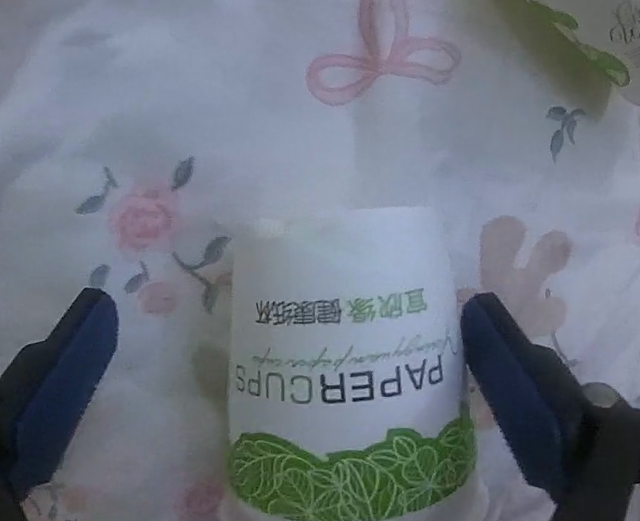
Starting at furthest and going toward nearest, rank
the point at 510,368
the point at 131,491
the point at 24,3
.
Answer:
1. the point at 131,491
2. the point at 24,3
3. the point at 510,368

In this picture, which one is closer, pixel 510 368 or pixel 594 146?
pixel 510 368

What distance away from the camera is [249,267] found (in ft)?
0.336

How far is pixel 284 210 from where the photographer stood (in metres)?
0.138

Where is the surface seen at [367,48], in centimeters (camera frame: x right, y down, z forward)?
(1.5, -6.4, 13.3)

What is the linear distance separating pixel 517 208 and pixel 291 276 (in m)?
0.092

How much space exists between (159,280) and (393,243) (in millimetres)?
74

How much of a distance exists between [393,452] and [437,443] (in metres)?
0.011

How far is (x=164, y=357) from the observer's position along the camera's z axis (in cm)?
13.9

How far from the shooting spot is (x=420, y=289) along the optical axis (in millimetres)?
99

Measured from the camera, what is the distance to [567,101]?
0.486 feet

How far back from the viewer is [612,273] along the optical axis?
160 mm

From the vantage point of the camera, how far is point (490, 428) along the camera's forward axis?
152 millimetres

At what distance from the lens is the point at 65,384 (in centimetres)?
8.4

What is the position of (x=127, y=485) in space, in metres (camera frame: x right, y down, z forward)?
(-0.062, 0.079, 0.139)

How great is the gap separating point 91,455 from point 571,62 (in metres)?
0.216

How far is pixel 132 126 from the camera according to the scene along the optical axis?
12.7 centimetres

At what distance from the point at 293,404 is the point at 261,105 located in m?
0.084

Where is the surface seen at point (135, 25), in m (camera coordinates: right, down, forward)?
(-0.055, -0.069, 0.121)

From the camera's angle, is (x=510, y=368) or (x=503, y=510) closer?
(x=510, y=368)

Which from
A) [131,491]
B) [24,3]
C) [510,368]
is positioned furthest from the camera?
[131,491]

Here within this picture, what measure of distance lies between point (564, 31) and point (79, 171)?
0.528 ft

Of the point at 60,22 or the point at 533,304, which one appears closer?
the point at 60,22
